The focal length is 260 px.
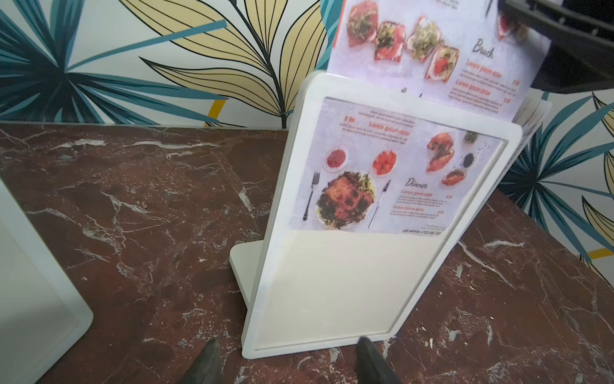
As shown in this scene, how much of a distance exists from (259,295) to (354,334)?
0.124 m

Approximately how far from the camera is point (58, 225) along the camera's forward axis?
0.239 m

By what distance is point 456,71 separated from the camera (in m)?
0.160

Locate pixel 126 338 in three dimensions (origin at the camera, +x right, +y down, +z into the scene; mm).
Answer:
(-149, 113, 200)

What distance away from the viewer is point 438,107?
0.165 meters

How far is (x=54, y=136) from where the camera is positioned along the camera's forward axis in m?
0.309

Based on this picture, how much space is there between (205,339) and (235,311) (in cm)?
3.6

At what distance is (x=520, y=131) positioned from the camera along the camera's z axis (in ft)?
0.637

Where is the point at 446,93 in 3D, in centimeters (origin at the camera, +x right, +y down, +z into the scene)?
(8.2, -5.4, 16.3)

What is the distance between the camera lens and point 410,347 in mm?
292

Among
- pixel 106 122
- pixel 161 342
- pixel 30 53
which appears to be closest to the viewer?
pixel 161 342

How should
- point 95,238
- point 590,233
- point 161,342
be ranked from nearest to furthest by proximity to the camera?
point 161,342 → point 95,238 → point 590,233

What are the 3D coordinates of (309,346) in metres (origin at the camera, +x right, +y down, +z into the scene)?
(0.001, 0.136, 0.241)

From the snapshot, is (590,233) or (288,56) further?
(590,233)

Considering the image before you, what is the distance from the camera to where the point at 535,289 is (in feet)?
1.482

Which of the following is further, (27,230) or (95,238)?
(95,238)

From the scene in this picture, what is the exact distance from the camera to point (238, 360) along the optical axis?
220 mm

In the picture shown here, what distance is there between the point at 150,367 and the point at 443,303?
34.4 centimetres

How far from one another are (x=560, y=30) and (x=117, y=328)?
348 mm

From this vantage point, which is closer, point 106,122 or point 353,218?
point 353,218

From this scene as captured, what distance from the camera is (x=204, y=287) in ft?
0.824

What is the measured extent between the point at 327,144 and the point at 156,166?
0.284m

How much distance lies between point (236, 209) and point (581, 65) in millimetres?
324
